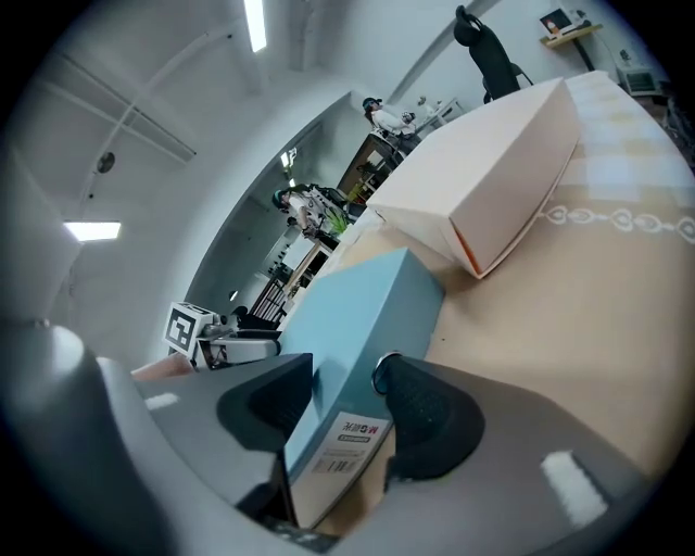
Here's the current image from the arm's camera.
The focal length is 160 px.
how far away is the spot at pixel (215, 202) from the camera in this shot
No need to be exact. Reply in plain English.
Answer: The spot at pixel (215, 202) appears at a camera distance of 6 feet.
So how far away from us is the spot at pixel (274, 136) in this picture? No need to be exact. Reply in plain English.
Answer: In this image, the depth of the spot at pixel (274, 136) is roughly 6 feet.
From this vantage point, how far off is the spot at pixel (224, 186)? No need to be exact. Reply in plain English.
Answer: From where the picture was taken, the spot at pixel (224, 186) is about 6 feet away.
